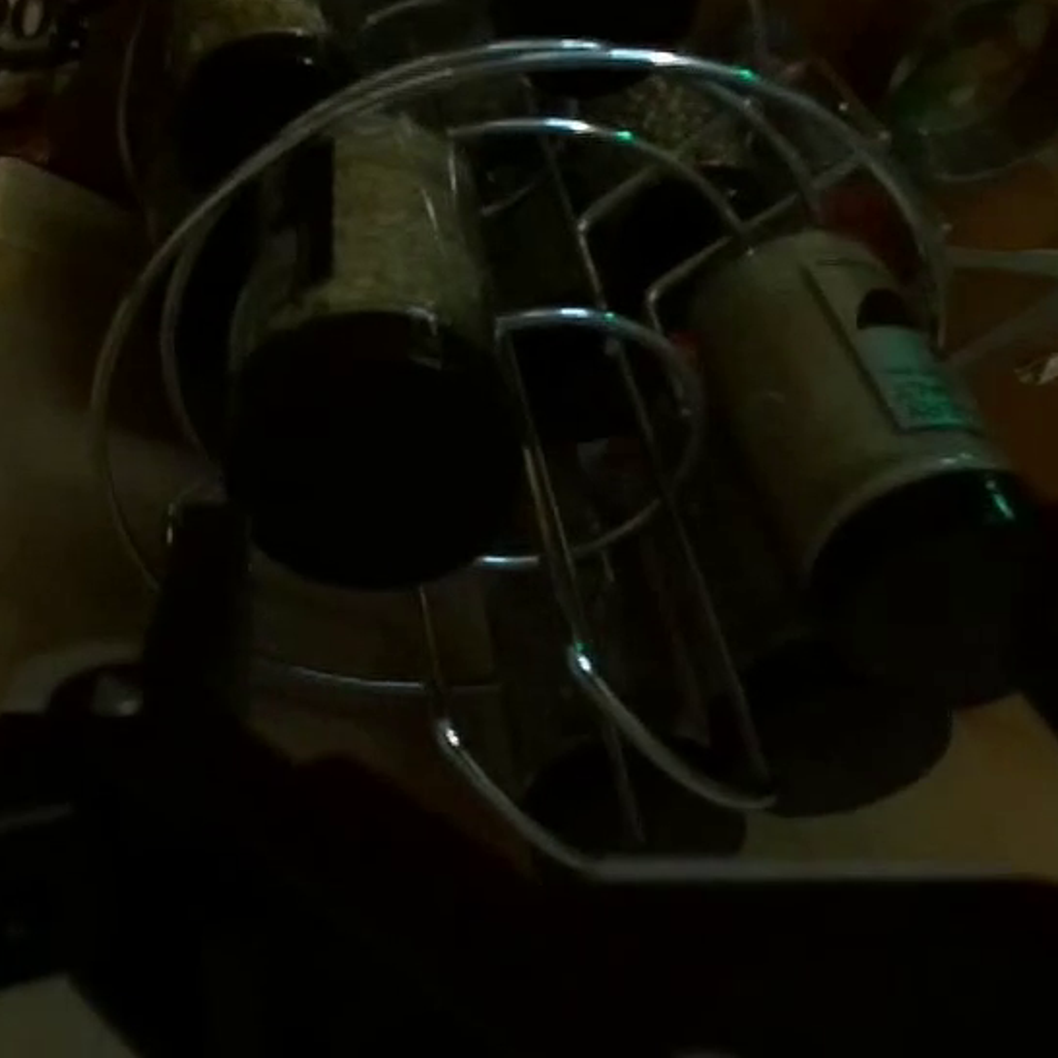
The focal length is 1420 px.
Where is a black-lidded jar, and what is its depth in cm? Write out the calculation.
Pixel: (373, 454)
Opposite edges: (233, 379), (491, 332)
Size in the image = √((491 − 233)² + (379 − 332)²) = 262 px
Physical size ≈ 4.0 cm
Depth = focal length × physical size ÷ size in the image = 1420 × 4.0 ÷ 262 = 21.7 cm
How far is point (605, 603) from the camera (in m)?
0.313
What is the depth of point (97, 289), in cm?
40.4
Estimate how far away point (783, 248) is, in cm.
29.1
